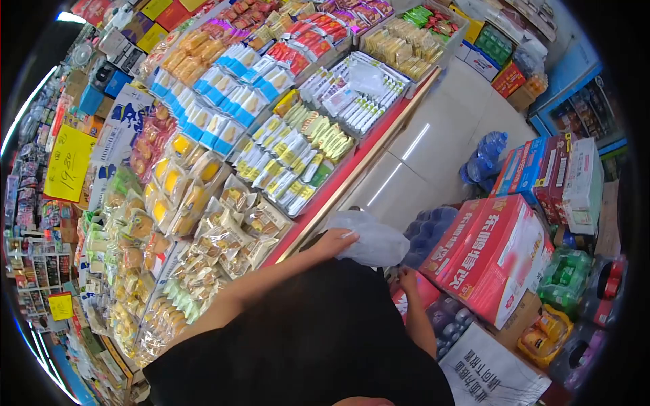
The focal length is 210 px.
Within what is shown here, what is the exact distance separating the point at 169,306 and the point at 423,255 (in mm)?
1191

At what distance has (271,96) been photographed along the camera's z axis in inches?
19.84

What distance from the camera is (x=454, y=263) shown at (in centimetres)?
60.6

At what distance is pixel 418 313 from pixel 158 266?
923 millimetres

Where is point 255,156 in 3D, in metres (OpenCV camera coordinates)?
(-0.173, -0.146, 0.565)

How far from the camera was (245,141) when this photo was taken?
57.0 centimetres

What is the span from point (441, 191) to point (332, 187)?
108.5cm

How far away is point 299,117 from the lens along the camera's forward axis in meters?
0.588

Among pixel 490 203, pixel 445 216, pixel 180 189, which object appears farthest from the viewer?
pixel 445 216

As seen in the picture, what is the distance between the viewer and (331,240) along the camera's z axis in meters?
0.473

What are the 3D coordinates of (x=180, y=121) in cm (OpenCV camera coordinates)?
(-40.2, -25.7, 48.1)

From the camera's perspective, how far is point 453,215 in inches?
33.05

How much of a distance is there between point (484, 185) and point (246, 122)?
5.363ft

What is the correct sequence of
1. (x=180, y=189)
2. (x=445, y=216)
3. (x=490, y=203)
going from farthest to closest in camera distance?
1. (x=445, y=216)
2. (x=490, y=203)
3. (x=180, y=189)

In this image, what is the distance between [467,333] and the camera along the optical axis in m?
0.415

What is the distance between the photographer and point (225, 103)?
1.620ft

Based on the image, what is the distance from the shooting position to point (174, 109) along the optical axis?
1.611 feet

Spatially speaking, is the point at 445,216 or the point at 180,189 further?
the point at 445,216

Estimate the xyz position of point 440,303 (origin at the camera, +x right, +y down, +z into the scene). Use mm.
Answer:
(479, 371, 639)

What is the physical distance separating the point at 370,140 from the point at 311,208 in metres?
0.319

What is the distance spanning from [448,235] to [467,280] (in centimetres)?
30.1

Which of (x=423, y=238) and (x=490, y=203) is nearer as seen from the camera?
(x=490, y=203)
